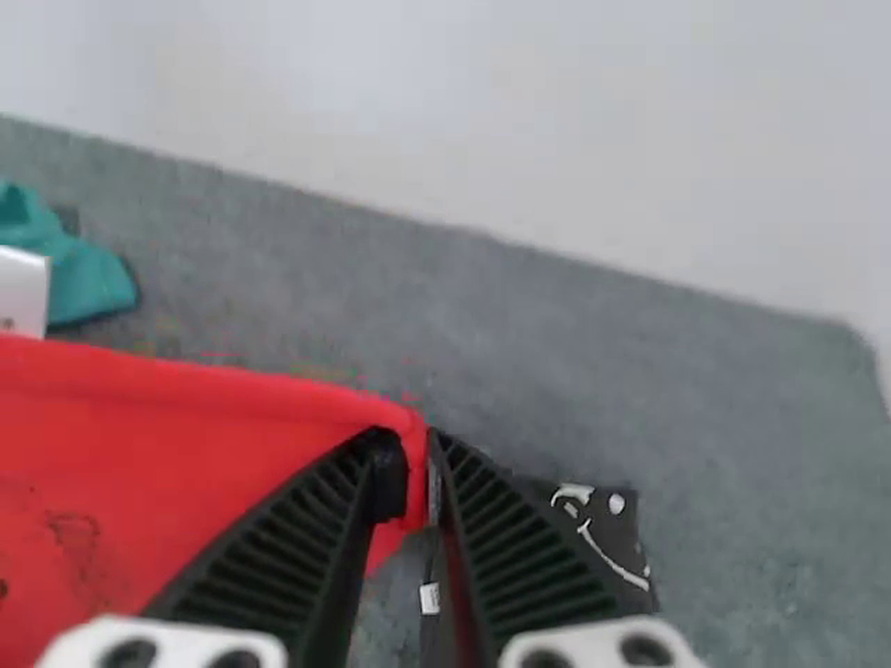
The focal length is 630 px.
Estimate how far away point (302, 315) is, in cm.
45.5
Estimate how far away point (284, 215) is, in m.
0.50
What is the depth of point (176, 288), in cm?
43.9
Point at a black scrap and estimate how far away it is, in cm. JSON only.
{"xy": [599, 522], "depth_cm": 40.1}
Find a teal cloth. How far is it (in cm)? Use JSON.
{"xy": [70, 266], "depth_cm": 39.6}
